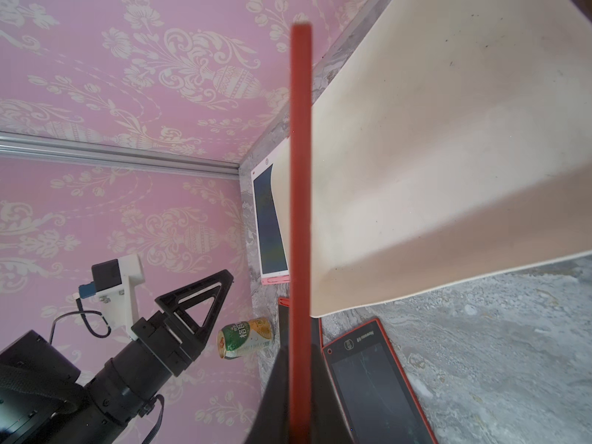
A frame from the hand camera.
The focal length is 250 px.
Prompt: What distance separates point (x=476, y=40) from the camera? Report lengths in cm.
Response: 24.8 cm

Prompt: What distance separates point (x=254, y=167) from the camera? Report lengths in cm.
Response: 67.1 cm

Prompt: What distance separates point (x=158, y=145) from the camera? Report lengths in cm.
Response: 65.4 cm

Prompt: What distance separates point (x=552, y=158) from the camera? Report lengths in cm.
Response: 20.6 cm

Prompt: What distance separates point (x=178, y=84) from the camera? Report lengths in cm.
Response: 47.7 cm

